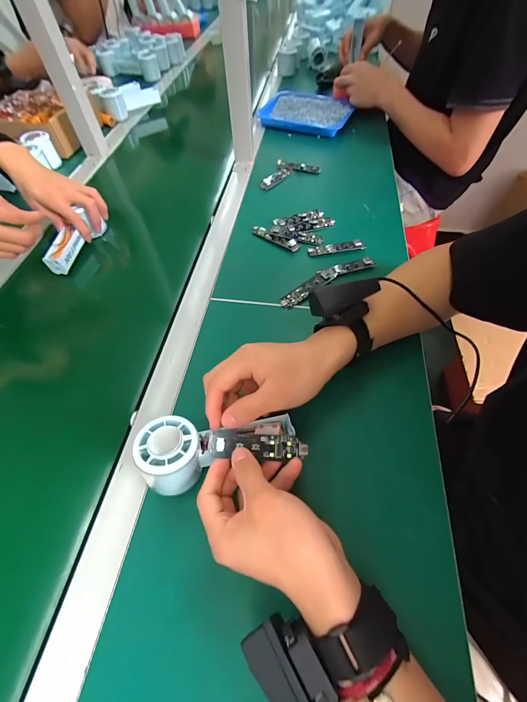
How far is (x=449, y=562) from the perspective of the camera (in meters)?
0.27

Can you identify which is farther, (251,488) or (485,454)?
(485,454)

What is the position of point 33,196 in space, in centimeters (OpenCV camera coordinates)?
(-36.2, -24.3, 47.8)

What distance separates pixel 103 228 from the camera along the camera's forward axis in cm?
56.6

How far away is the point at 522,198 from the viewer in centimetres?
131.2

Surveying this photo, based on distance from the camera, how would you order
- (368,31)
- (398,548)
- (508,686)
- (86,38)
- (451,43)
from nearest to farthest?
(398,548)
(508,686)
(451,43)
(368,31)
(86,38)

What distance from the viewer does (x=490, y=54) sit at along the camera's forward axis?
1.864 feet

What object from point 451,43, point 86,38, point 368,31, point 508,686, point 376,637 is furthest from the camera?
point 86,38

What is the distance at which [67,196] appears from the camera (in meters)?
0.49

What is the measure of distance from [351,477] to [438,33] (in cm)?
86.0

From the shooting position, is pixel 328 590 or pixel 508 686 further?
pixel 508 686

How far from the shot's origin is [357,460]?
34.3 centimetres

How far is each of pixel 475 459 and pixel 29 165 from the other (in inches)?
29.95

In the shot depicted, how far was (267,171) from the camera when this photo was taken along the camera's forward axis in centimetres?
64.8

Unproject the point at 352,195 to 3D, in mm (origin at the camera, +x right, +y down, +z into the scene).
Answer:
(173, -301, 587)

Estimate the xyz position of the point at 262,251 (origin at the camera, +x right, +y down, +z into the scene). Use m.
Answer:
(-0.002, -0.167, 0.506)

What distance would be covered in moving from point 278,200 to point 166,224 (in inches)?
47.34

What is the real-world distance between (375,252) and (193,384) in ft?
1.14

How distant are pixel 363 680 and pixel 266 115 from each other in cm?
98.1

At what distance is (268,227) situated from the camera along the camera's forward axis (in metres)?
0.54

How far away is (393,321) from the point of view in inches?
14.04

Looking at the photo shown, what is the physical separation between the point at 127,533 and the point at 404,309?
1.232 feet

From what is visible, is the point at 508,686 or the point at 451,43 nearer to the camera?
the point at 508,686
